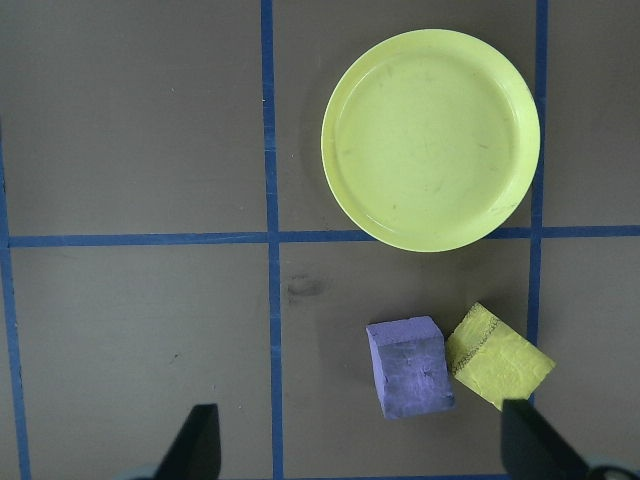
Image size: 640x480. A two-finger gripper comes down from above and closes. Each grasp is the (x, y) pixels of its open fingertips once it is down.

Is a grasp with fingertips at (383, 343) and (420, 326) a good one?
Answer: No

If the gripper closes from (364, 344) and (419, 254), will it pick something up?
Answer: No

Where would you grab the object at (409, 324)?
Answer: [[379, 404], [434, 317]]

